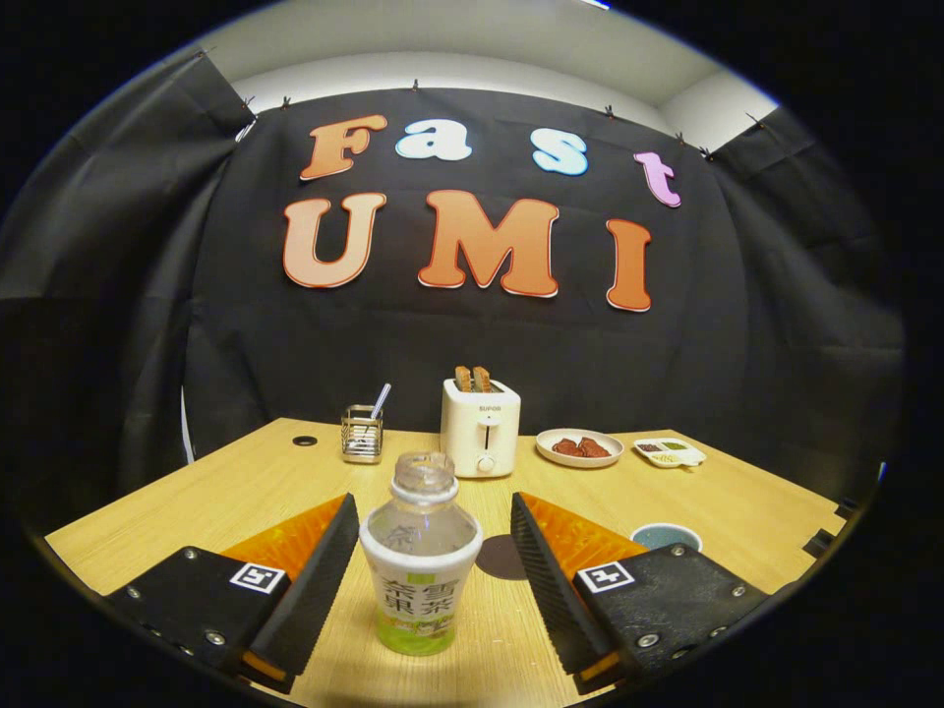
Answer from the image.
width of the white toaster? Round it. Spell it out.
Twelve centimetres.
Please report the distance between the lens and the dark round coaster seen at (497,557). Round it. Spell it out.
Twenty-eight centimetres.
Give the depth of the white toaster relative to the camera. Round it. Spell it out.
Forty-eight centimetres.
